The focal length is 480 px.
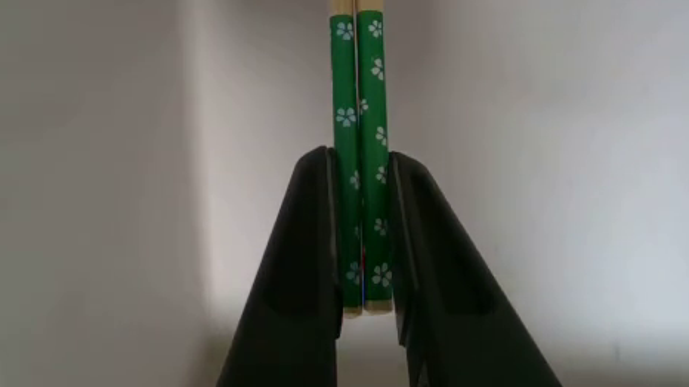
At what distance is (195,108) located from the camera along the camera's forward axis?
0.712ft

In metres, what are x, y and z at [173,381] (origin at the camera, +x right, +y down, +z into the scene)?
(-0.079, 0.087, 0.223)

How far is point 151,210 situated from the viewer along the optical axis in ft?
0.628

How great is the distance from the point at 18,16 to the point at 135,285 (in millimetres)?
105

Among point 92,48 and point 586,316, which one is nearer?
point 92,48

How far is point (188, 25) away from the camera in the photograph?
204 mm

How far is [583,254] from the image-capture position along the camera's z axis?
217 mm

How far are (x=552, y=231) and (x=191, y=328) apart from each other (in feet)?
0.571

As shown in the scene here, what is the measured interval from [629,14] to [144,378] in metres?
0.238

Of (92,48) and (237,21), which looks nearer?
(92,48)

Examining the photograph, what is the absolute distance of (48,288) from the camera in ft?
0.451

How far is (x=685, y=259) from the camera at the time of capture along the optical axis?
0.211m

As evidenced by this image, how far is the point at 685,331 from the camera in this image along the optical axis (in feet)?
0.725

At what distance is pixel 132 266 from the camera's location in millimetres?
182

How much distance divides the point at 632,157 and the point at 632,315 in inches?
2.90

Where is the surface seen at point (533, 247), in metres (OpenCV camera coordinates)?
(0.083, 0.024, 0.219)

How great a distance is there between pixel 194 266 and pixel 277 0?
0.425ft

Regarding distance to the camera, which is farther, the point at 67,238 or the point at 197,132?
the point at 197,132

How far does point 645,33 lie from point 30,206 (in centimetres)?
21.8

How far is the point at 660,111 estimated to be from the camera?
7.63 inches

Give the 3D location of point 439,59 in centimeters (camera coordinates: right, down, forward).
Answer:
(3.9, -5.5, 19.9)
